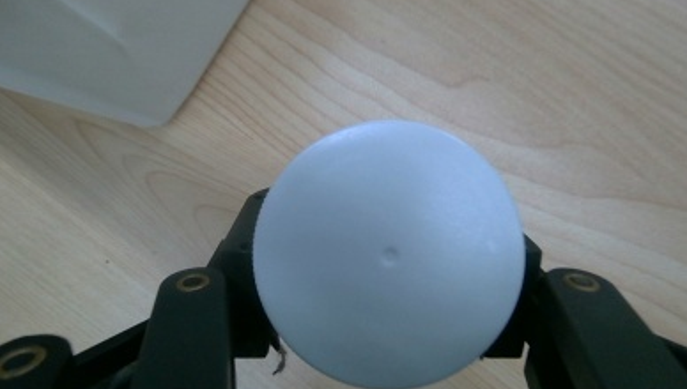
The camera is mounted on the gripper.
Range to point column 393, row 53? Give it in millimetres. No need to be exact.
roughly 180 millimeters
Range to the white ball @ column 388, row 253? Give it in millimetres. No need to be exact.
roughly 67 millimeters
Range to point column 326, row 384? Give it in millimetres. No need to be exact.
roughly 180 millimeters
